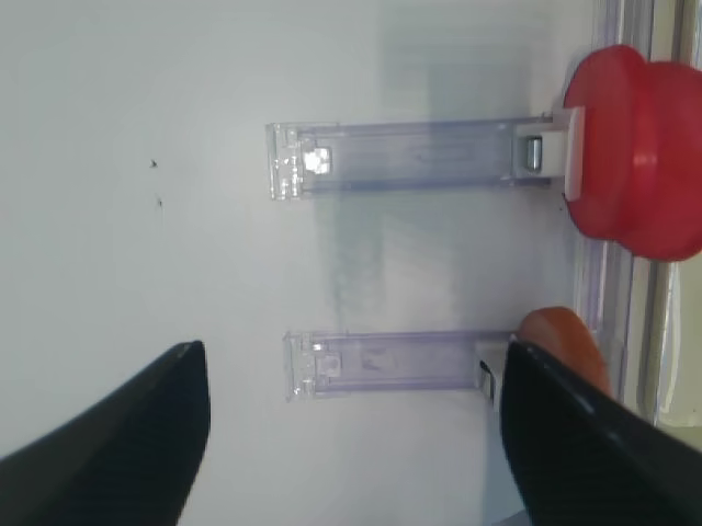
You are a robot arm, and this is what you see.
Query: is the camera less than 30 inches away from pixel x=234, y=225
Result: yes
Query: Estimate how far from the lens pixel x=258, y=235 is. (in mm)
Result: 292 millimeters
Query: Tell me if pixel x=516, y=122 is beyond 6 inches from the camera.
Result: yes
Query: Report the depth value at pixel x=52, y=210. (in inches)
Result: 11.4 inches
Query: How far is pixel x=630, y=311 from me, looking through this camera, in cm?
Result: 29.6 centimeters
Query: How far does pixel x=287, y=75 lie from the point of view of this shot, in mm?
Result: 273 millimeters
